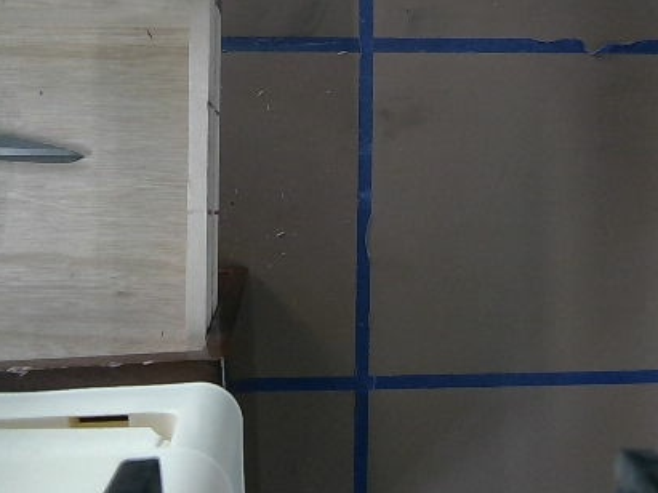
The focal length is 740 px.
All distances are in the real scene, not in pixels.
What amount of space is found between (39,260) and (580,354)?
0.38 m

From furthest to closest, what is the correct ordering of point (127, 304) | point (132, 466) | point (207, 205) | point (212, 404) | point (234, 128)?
point (234, 128)
point (127, 304)
point (207, 205)
point (212, 404)
point (132, 466)

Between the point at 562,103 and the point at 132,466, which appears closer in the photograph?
the point at 132,466

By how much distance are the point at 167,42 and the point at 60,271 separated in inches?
5.20

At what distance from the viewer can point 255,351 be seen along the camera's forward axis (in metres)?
0.53

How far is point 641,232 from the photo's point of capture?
0.54 metres

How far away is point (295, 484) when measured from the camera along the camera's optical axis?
54.8cm

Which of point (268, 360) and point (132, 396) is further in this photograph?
point (268, 360)

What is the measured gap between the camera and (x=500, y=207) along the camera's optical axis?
1.735ft

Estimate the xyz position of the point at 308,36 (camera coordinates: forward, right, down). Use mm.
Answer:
(503, -14, -144)

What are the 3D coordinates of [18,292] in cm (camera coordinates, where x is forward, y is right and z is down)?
(38.8, -16.1, 2.4)

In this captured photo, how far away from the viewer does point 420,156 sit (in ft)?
1.71

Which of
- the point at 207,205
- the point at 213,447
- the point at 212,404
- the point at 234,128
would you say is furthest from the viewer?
the point at 234,128

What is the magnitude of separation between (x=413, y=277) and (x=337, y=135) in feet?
0.38

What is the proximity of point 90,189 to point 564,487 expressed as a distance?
404 mm

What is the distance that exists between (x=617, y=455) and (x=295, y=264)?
279mm

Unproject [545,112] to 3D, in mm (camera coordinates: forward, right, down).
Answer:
(521, 153, -94)

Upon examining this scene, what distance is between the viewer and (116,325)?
39.3cm

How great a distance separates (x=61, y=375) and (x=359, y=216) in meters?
0.26

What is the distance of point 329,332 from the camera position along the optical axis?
0.53 meters

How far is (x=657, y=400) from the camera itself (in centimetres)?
55.8

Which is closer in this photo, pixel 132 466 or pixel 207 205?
pixel 132 466

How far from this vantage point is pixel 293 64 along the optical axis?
505 mm
